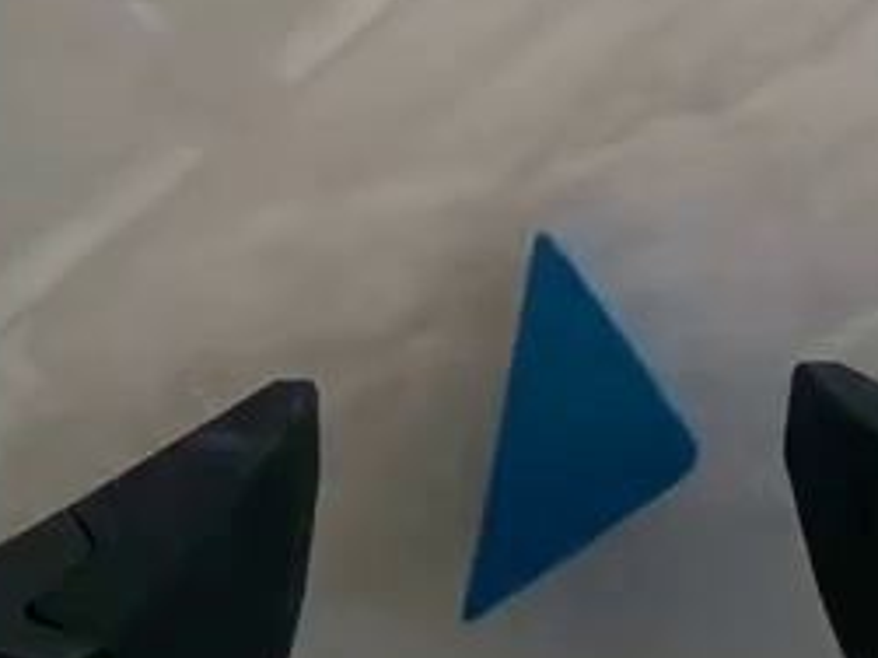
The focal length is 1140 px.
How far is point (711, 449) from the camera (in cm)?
14.1
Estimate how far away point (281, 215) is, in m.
0.147
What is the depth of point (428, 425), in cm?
14.4
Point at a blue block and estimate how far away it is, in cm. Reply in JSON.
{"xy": [568, 442], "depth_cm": 13.2}
